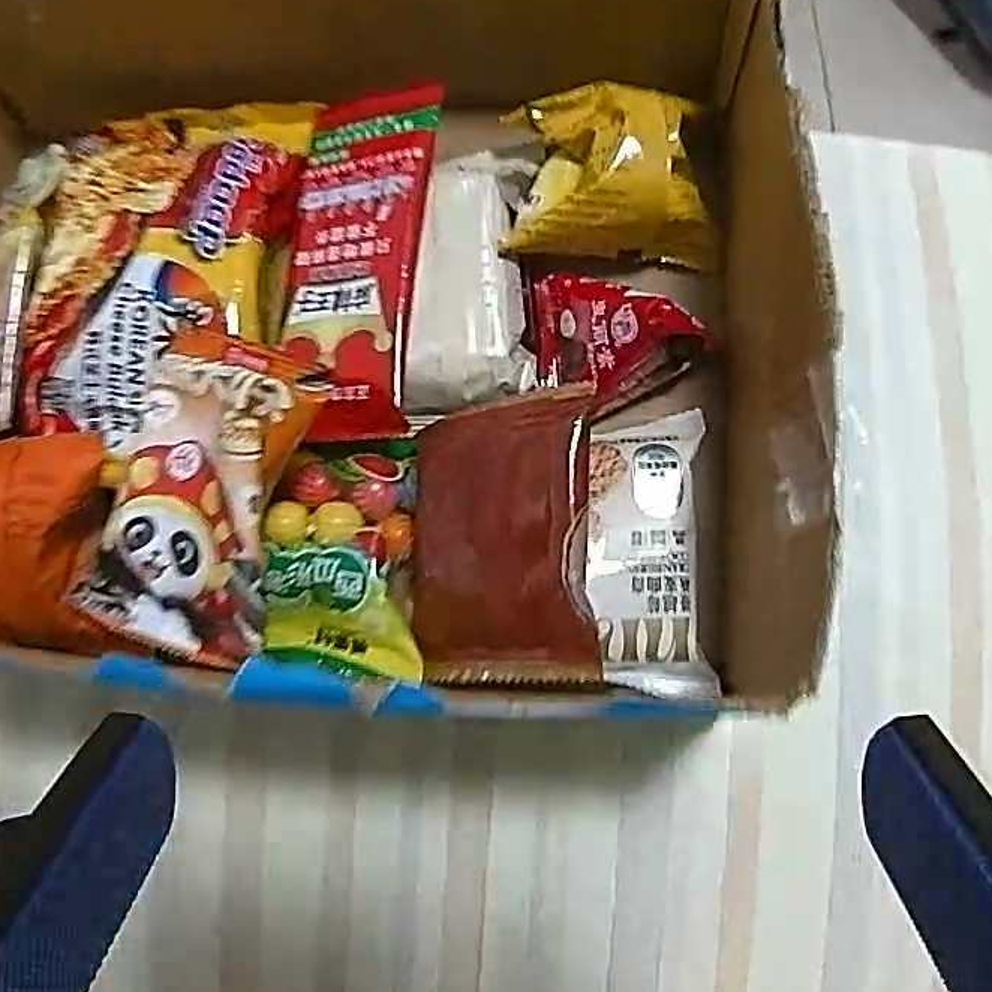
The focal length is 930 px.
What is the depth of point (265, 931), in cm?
28.7
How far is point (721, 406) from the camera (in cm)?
32.0
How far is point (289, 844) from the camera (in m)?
0.30
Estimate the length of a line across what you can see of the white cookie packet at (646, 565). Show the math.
True size ~ 9.6 cm
Opposite edges: (640, 410), (651, 694)
Size in the image = sqrt((651 - 640)**2 + (694 - 410)**2) = 284 px
